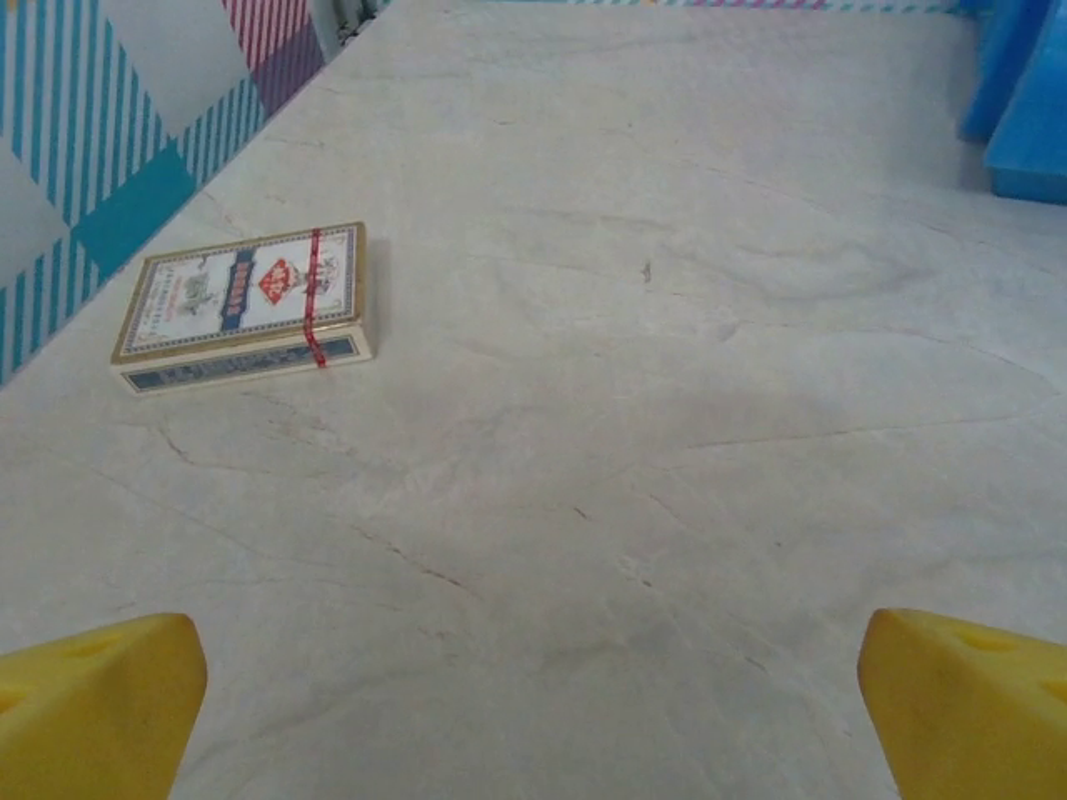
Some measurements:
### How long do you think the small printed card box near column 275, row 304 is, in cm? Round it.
Approximately 9 cm.

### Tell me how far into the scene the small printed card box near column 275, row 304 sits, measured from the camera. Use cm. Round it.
23 cm.

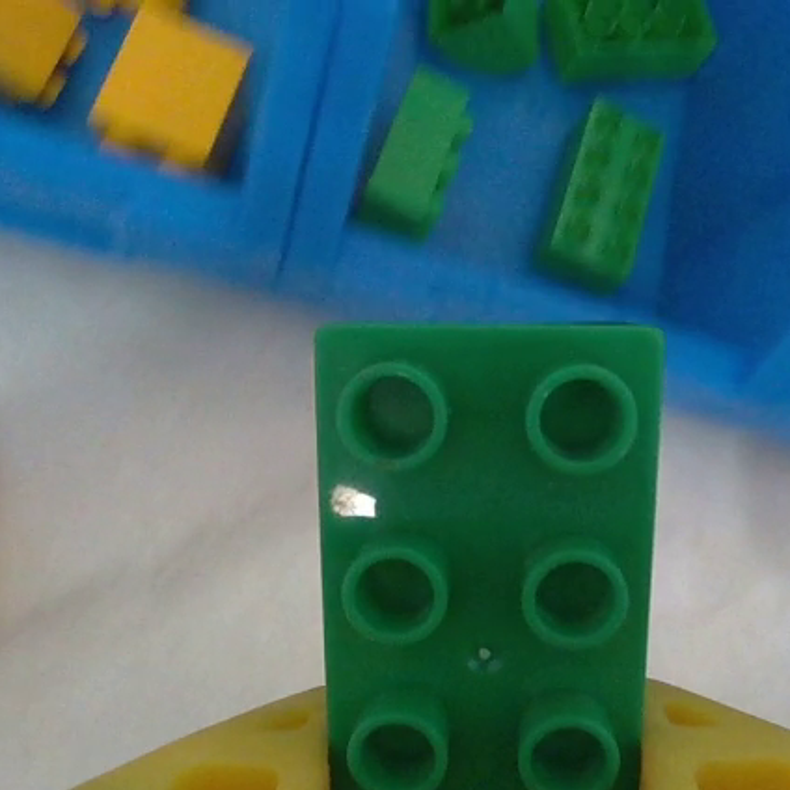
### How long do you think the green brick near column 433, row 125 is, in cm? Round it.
Approximately 5 cm.

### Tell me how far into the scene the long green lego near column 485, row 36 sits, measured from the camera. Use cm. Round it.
26 cm.

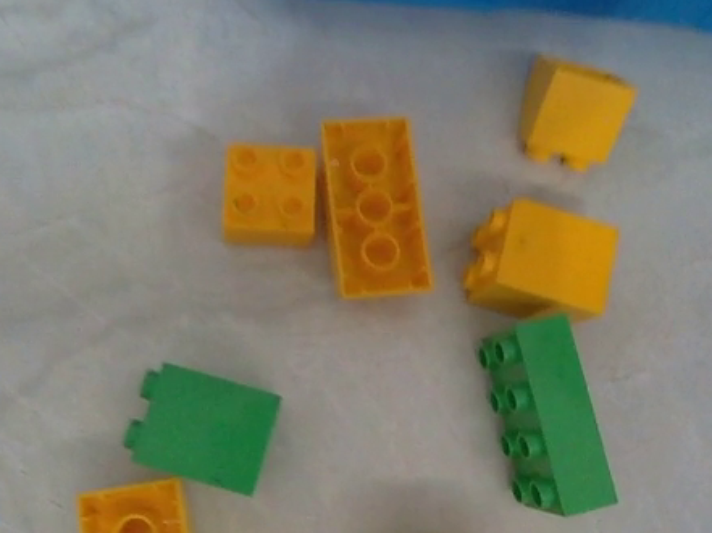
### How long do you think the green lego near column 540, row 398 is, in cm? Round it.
Approximately 6 cm.

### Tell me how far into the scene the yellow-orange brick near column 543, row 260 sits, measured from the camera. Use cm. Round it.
21 cm.

